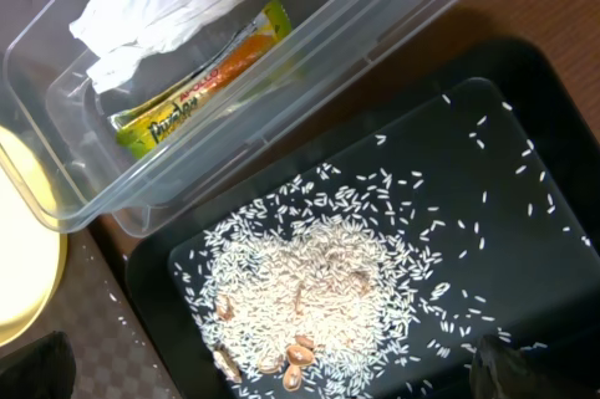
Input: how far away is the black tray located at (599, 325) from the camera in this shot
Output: 233 mm
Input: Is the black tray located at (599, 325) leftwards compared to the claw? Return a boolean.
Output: false
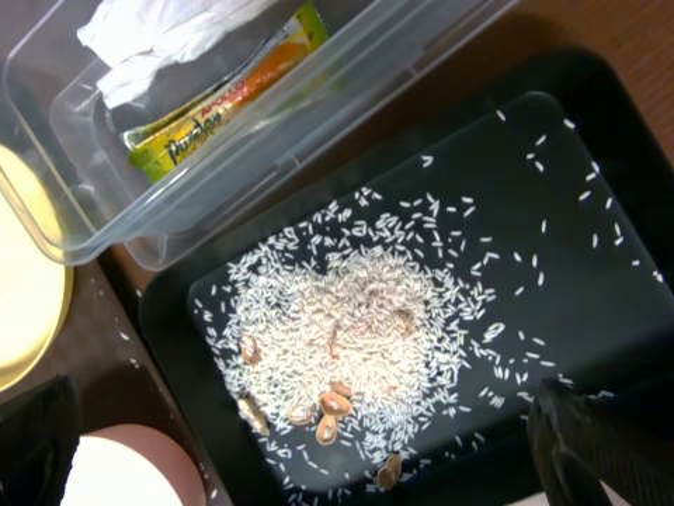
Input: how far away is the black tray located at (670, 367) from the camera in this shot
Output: 233 mm
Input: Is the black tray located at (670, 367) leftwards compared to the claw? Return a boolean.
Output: false
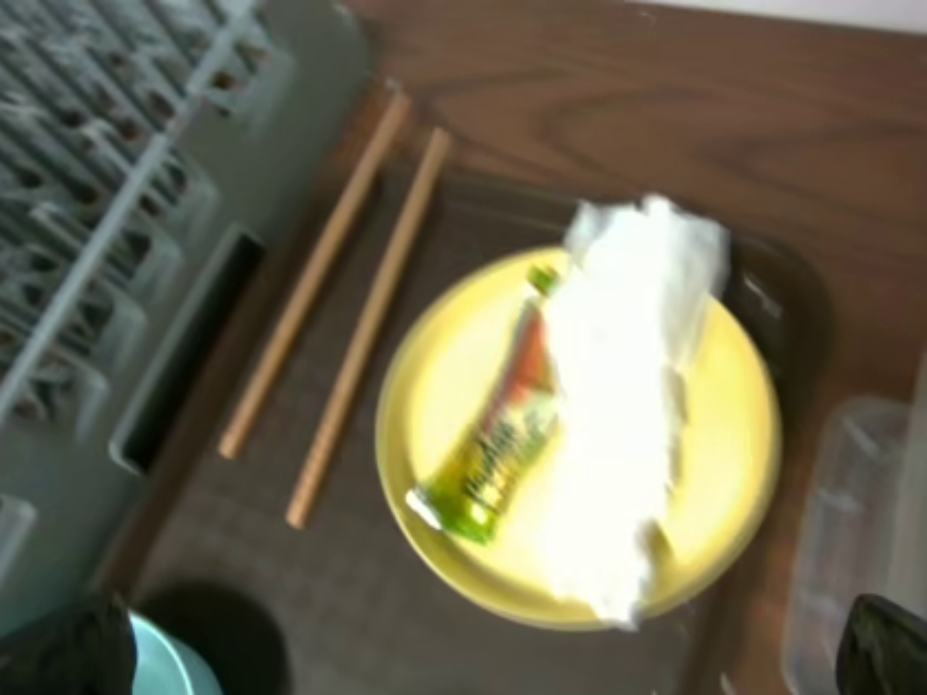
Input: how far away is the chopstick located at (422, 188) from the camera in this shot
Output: 416 mm
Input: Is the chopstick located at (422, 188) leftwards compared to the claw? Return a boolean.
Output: true
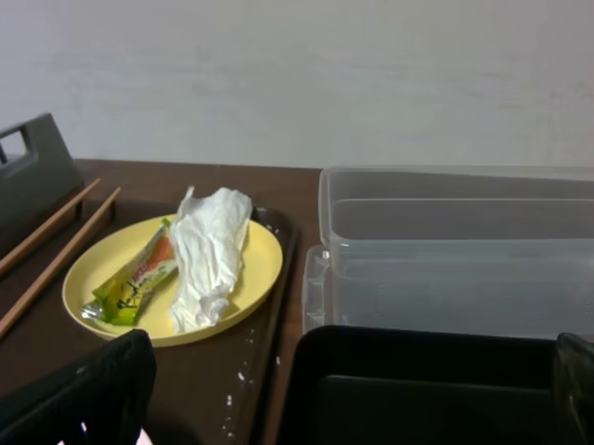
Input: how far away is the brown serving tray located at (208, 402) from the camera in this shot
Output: 268 mm
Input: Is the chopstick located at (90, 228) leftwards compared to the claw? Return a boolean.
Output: true
